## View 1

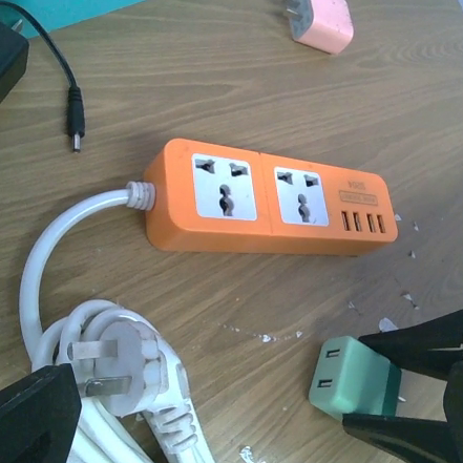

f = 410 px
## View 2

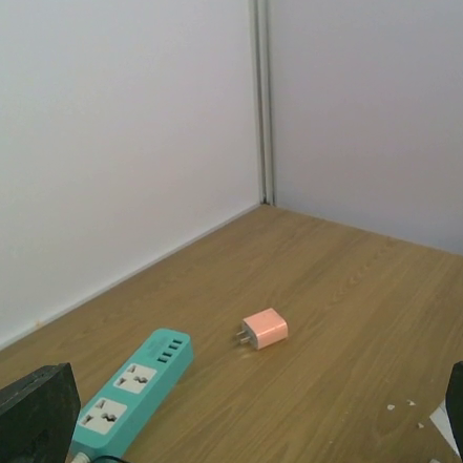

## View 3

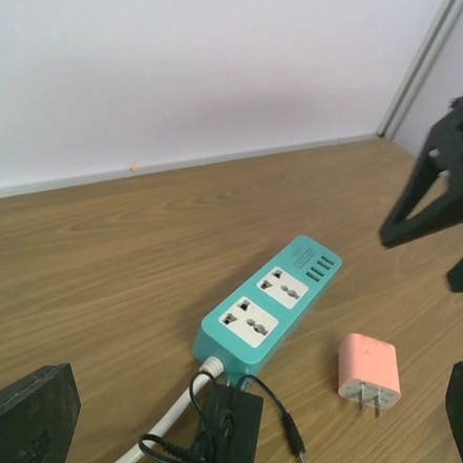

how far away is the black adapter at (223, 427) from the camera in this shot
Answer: 20.7 centimetres.
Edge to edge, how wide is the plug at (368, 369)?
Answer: 4.3 centimetres.
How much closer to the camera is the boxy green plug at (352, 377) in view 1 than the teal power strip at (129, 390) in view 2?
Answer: 19.1 centimetres.
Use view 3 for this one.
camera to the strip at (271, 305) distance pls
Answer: 31.1 centimetres.
